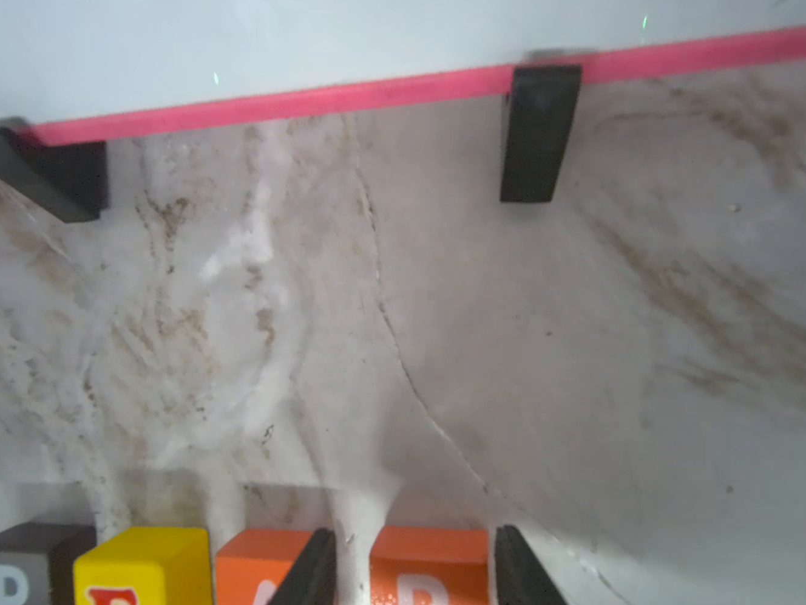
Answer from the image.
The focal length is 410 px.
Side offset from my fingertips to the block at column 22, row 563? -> About 0.121 meters to the left, I think.
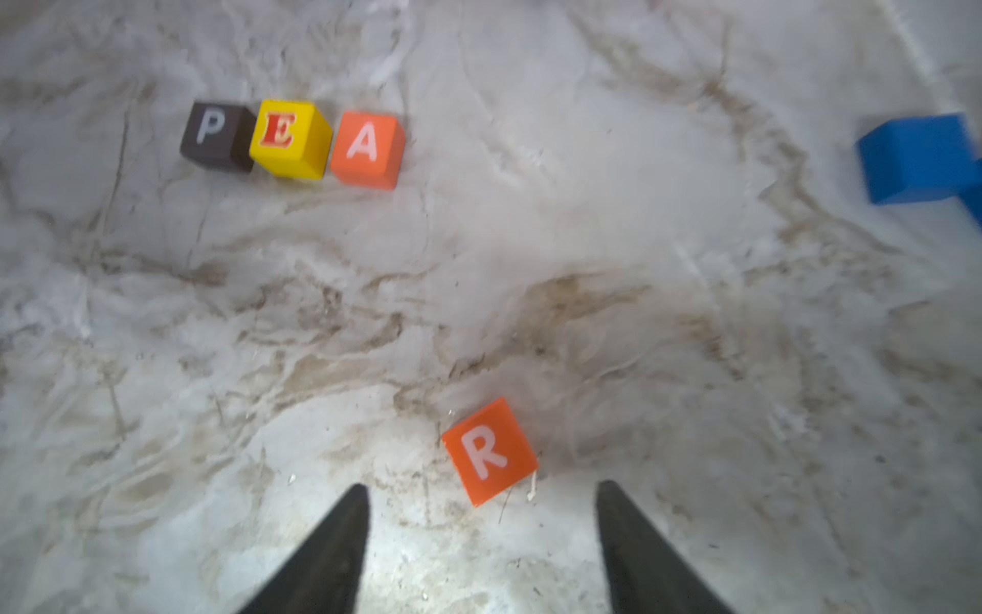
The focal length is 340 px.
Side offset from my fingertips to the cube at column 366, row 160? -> About 0.059 meters to the left, I think.
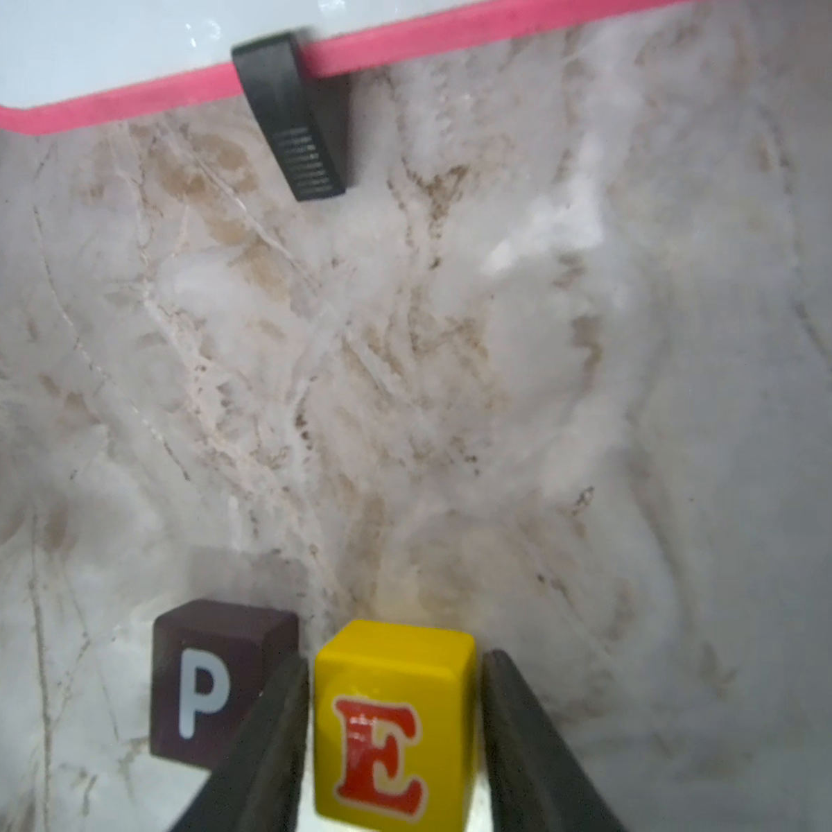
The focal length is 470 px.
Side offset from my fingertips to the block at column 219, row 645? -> About 0.040 meters to the left, I think.
